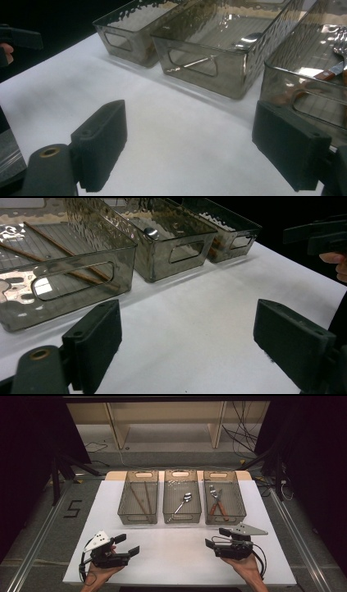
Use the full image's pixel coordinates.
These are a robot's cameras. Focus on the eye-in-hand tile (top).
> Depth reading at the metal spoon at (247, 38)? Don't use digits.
Thirty-four centimetres.
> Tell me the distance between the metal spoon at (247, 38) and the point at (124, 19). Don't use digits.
Twenty-eight centimetres.
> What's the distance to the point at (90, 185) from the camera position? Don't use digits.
Seven centimetres.
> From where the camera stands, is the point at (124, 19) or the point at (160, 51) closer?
The point at (160, 51).
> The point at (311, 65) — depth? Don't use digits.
Twenty-six centimetres.
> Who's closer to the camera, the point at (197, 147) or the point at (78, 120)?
The point at (197, 147).
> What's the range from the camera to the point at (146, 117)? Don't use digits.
Twenty-six centimetres.
